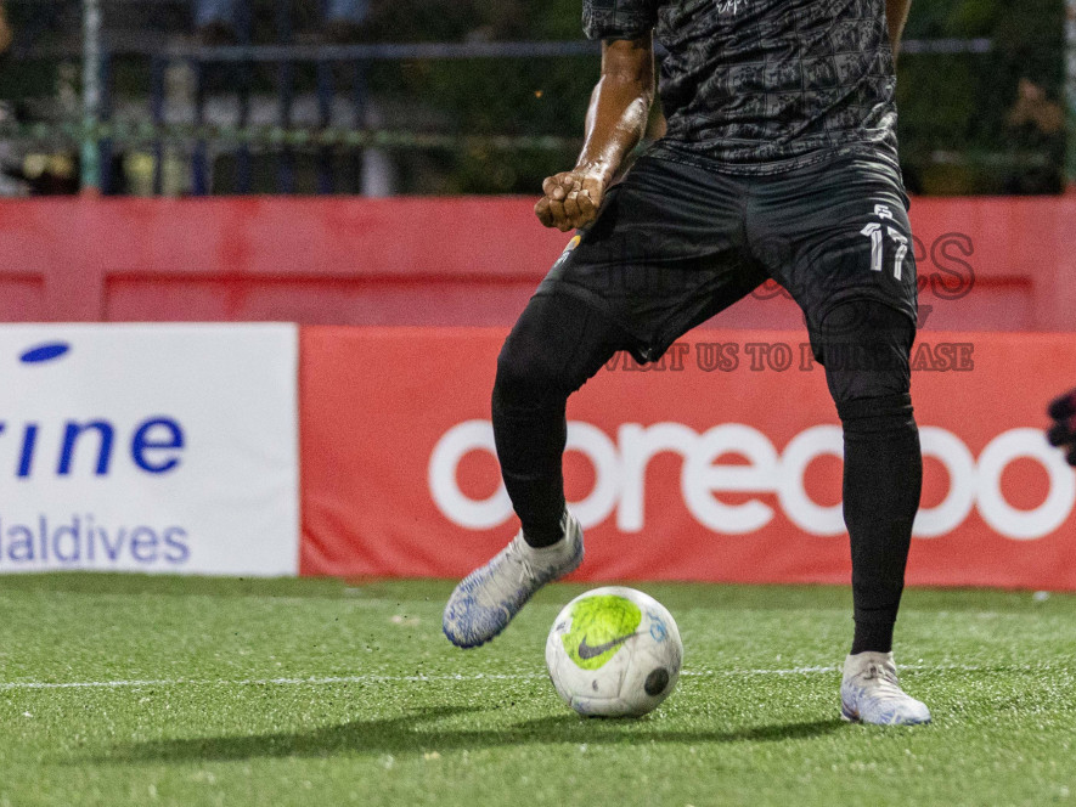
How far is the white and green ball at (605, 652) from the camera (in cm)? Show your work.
Edges: (545, 651), (682, 651)
True size ≈ 29.5 cm
Size in the image = 682 - 545 = 137 px
Focal length ≈ 4230 px
Distance = focal length × true size / size in the image = 4230 × 29.5 / 137 = 910.8 cm
